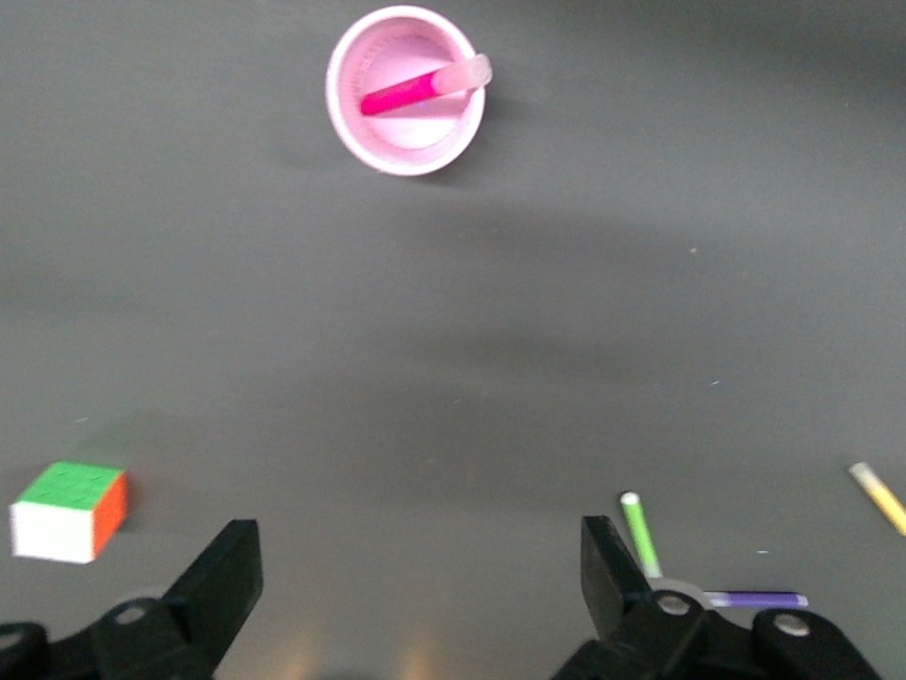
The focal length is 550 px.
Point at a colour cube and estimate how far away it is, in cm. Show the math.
Pixel: (64, 517)
Edge pixels: (62, 560), (74, 463)
Size in pixels = √((74 − 62)² + (560 − 463)²) = 98 px
Physical size ≈ 8.5 cm
Distance = focal length × physical size / size in pixels = 550 × 8.5 / 98 = 47.7 cm
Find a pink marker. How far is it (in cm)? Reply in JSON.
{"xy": [470, 74], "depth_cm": 30.1}
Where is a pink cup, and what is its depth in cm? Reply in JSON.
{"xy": [398, 43], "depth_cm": 38.0}
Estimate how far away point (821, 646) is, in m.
0.09
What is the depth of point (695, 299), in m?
0.48
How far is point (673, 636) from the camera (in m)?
0.10
